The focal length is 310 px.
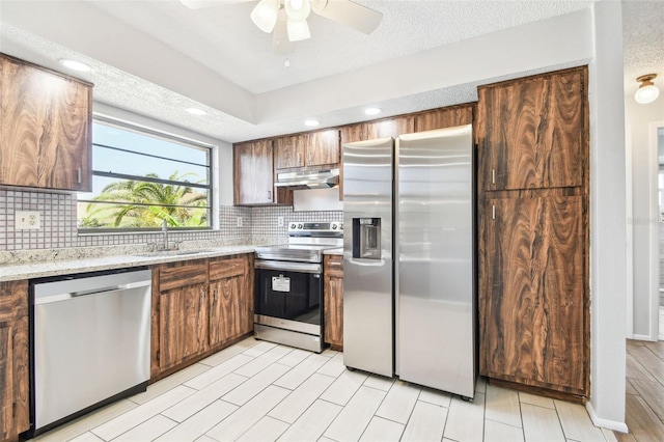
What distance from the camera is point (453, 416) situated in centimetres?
191

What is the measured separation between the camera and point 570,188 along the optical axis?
202 centimetres

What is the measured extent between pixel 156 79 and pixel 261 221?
212 centimetres

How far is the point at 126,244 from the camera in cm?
276

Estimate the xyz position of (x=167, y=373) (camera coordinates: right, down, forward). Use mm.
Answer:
(-1288, 1190, 2430)

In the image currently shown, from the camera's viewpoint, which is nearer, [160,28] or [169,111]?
[160,28]

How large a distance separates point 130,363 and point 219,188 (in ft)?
6.80

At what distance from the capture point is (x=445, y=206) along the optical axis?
213cm

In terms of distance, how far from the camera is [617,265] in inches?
70.0

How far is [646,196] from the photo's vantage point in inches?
119

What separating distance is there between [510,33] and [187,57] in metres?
2.36

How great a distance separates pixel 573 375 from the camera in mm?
1993

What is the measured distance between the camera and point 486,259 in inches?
88.4

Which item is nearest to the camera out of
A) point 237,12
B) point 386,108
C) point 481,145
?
point 237,12

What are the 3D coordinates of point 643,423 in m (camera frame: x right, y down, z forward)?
(1.82, 1.19, 1.82)

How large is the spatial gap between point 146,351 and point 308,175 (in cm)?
207

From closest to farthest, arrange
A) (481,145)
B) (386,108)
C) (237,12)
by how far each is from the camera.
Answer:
1. (237,12)
2. (481,145)
3. (386,108)

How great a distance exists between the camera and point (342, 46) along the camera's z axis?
2.29m

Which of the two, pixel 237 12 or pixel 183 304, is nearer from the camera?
pixel 237 12

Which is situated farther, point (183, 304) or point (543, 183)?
point (183, 304)

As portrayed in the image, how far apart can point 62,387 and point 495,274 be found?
9.21 feet

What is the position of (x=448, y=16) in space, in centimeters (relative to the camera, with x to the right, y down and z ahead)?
(74, -129, 196)

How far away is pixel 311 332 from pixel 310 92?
220 centimetres
